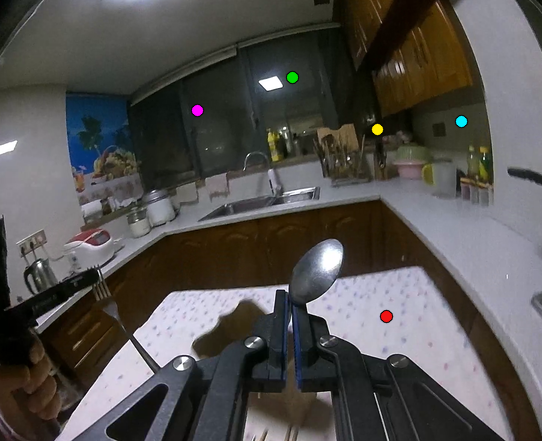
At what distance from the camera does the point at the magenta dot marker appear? Somewhere near 76.7 inches.
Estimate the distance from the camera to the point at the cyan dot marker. I'd estimate 33.1 inches.
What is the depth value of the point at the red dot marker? Close to 15.2 inches.
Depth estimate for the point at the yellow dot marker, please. I'd estimate 64.2 inches.
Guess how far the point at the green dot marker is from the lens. That's 66.6 inches.
